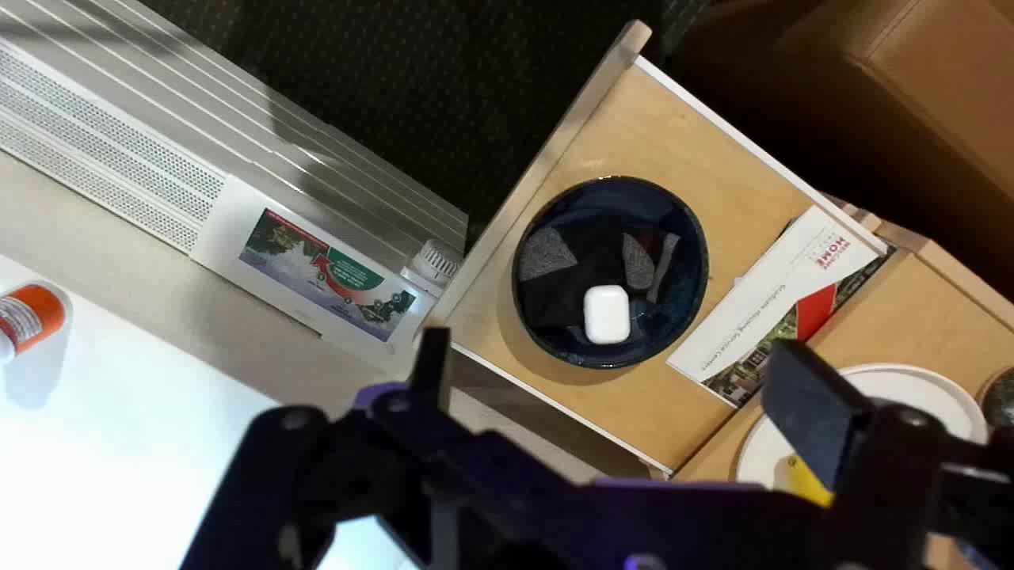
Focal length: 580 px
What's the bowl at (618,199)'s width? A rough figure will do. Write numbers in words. nineteen centimetres
